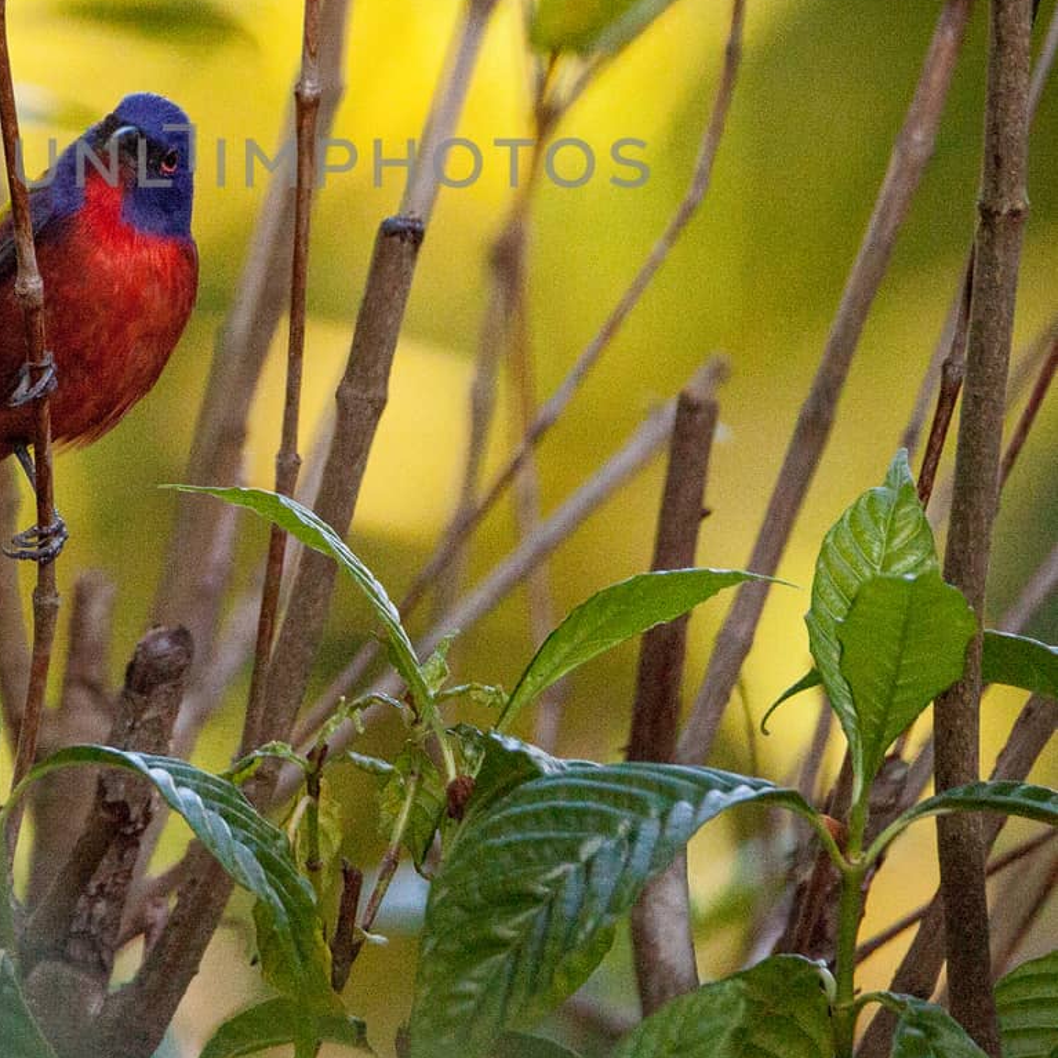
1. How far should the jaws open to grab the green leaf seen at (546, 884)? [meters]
0.033 meters
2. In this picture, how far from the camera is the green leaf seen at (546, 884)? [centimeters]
51.0 centimeters
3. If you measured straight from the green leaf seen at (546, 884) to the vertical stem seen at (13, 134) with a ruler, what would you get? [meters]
0.176 meters
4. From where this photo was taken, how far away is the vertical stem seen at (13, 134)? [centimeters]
56.1 centimeters
